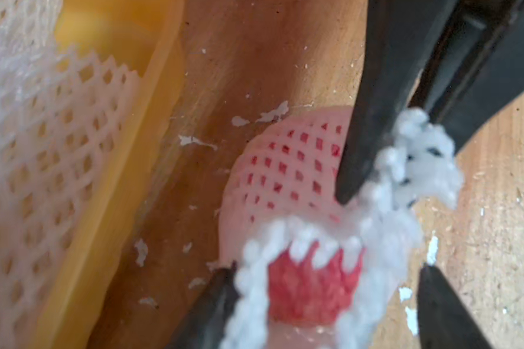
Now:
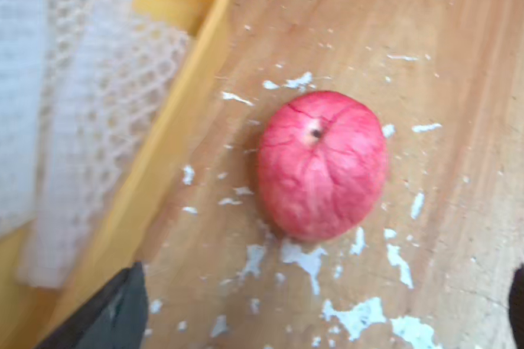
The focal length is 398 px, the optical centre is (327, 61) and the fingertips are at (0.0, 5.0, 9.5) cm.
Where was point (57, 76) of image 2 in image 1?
out of view
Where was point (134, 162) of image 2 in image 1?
[63, 263]
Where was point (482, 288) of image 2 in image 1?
[519, 345]
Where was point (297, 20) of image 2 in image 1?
[263, 39]
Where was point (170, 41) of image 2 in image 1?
[107, 81]
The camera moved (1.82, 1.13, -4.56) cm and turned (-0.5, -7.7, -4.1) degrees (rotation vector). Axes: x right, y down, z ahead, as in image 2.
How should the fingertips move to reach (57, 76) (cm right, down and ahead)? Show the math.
Same point in image 1: out of view, so can't triangulate
Depth ≈ 21.5 cm
Right of the camera = (x - centre x) · depth / focal length = (57 - 327) · 21.5 / 398 = -14.6 cm
Down from the camera = (y - centre y) · depth / focal length = (76 - 61) · 21.5 / 398 = 0.8 cm
From the fingertips = (right, down, depth) - fingertips = (-14.6, 0.8, 21.5) - (0.0, 5.0, 9.5) = (-14.6, -4.2, 12.0) cm
Would closing now pinch that exact spot? no
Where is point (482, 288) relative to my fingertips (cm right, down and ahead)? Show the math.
Same point in image 1: (519, 345)
Lens distortion: small
Without the rotation = (519, 345) rotated by (0.5, 7.7, 4.1) degrees = (565, 377)
Shift in y = 377 - 288 = 89 px
Pixels from centre = 377 - 61 = 316 px
Depth = (focal length · move down - pixels from centre · move ahead) / shift = (398 · 1.13 - 316 · (-4.56)) / 89 = (449.74 - (-1440.96)) / 89 = 1890.7 / 89 = 21.2 cm
Right of the camera ≈ 8.2 cm
Down from the camera ≈ 11.3 cm
From the fingertips = (right, down, depth) - fingertips = (8.2, 11.3, 21.2) - (0.0, 5.0, 9.5) = (8.2, 6.3, 11.7) cm
Would closing now pinch that exact spot? no
